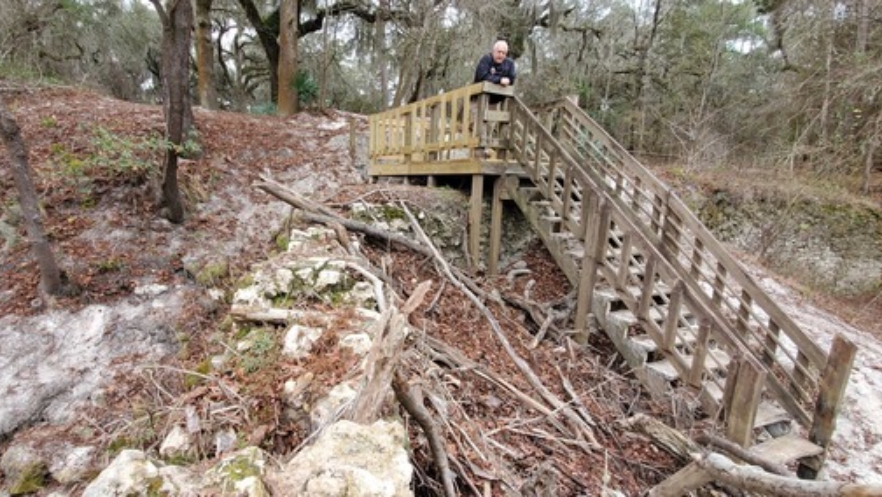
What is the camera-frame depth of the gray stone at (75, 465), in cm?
287.3
